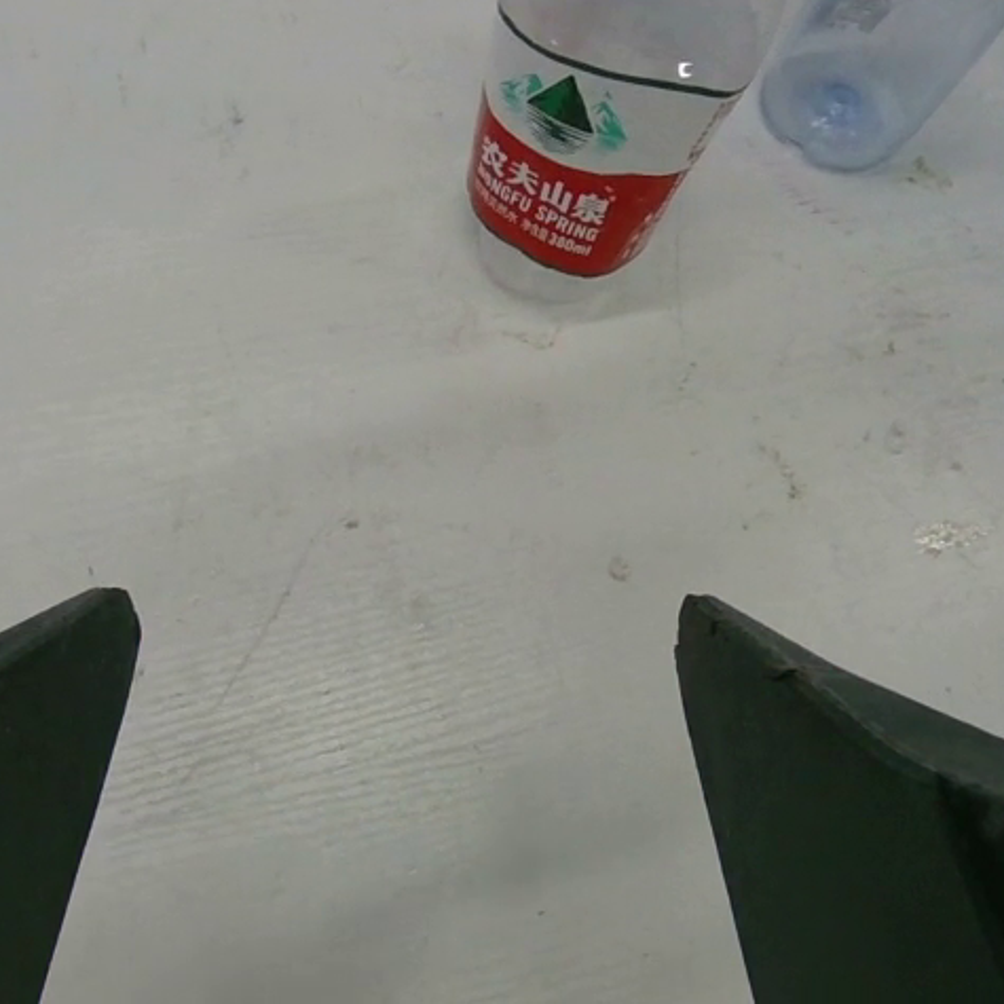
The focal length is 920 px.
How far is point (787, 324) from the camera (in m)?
0.29
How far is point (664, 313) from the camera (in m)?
0.29
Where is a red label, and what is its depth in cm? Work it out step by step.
Pixel: (573, 216)
Edges: (472, 167), (650, 233)
Size in pixels = sqrt((650 - 472)**2 + (233 - 167)**2) = 190 px
Real size ~ 5.2 cm
Depth = focal length * real size / size in pixels = 920 * 5.2 / 190 = 25.2 cm
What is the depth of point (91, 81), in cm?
30.3
